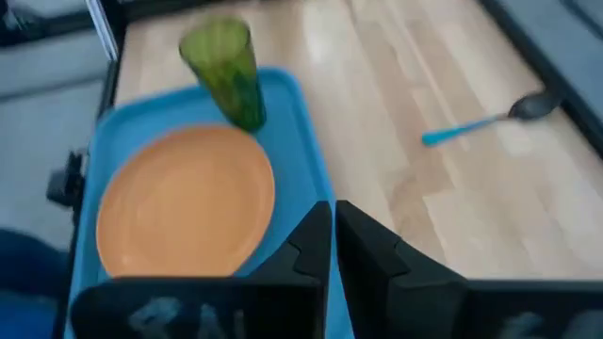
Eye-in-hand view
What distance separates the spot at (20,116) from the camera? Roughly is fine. ~1811 millimeters.
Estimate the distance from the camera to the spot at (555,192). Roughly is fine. ~388 millimeters.
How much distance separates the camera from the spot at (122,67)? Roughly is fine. ~611 millimeters.
